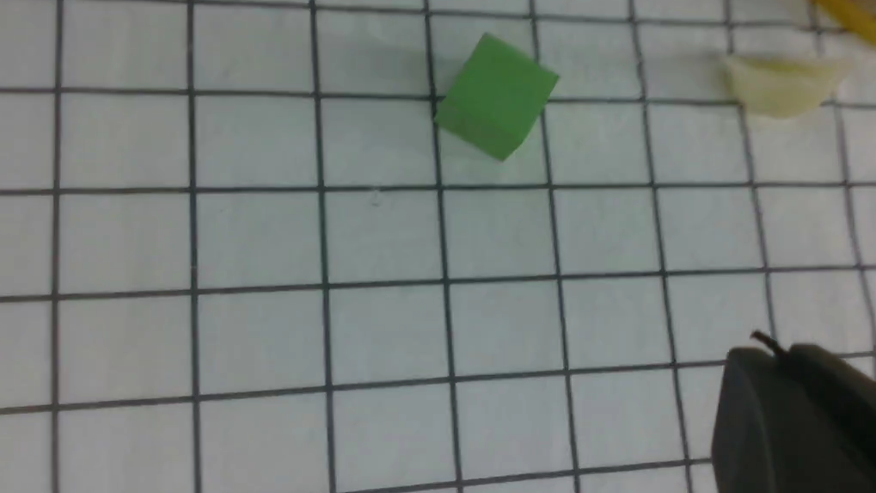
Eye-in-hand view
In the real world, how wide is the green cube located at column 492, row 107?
I'd put it at 36 millimetres.
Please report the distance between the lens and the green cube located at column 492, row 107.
Somewhere near 310 millimetres.
